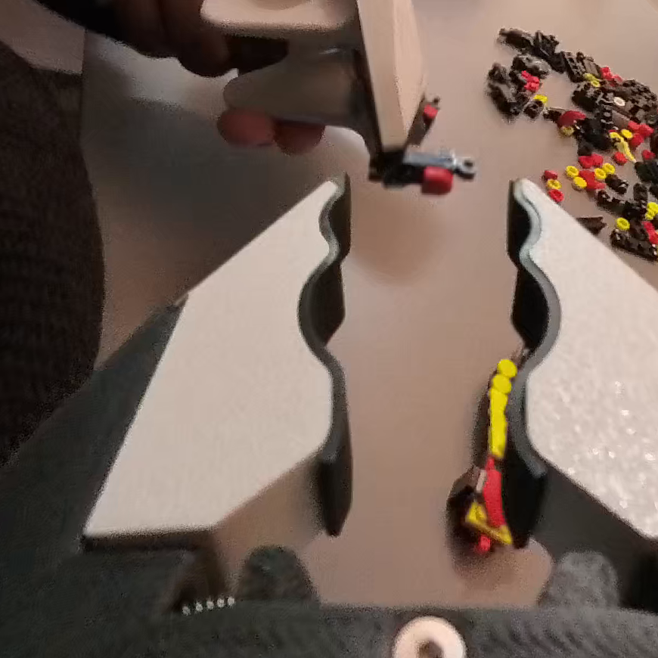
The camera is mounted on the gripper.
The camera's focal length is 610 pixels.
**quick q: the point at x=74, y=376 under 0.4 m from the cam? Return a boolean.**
true

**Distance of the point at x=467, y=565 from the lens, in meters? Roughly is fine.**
Estimated at 0.21 m.

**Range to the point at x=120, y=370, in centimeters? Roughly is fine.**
About 9 cm from the camera.

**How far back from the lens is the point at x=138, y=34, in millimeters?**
It's 220 mm away.

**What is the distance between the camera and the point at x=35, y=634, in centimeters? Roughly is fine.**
That's 7 cm.

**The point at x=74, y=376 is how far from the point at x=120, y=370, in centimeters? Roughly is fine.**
The distance is about 10 cm.

